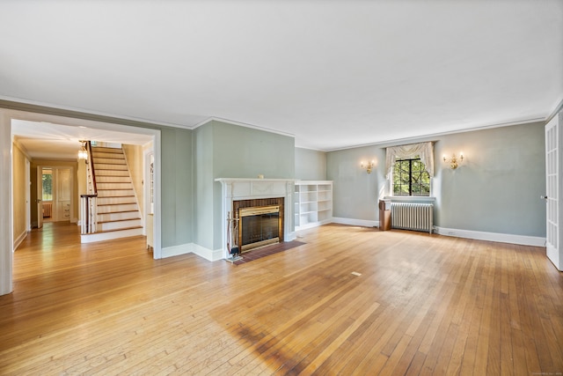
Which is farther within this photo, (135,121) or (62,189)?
(62,189)

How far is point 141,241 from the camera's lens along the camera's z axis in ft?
18.3

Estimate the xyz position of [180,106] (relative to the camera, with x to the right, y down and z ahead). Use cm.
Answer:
(-158, -128, 356)

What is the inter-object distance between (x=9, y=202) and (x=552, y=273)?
25.6 ft

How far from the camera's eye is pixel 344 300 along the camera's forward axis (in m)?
2.69

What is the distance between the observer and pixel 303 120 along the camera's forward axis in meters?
4.47

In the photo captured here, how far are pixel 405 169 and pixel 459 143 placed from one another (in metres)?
1.47

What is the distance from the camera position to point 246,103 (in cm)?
349

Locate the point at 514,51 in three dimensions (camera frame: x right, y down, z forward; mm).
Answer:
(2234, -1309, 2182)

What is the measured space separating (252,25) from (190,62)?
865 millimetres

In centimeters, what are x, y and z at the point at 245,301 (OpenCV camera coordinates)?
(-42, 135, 270)

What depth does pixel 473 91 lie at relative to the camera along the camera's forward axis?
313cm

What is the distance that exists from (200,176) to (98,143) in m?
6.85

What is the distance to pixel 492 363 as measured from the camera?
174 centimetres

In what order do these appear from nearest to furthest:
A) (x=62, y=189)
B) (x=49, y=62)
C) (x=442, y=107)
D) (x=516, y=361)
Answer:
(x=516, y=361) → (x=49, y=62) → (x=442, y=107) → (x=62, y=189)

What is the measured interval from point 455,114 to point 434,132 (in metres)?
1.60

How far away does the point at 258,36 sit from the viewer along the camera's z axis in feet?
6.23

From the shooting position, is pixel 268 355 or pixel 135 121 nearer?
pixel 268 355

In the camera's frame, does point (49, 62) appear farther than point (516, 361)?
Yes

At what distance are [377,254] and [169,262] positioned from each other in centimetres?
391

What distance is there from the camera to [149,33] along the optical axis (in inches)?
72.1

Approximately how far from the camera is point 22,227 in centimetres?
591

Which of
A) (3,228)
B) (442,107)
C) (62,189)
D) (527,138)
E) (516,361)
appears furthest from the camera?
(62,189)
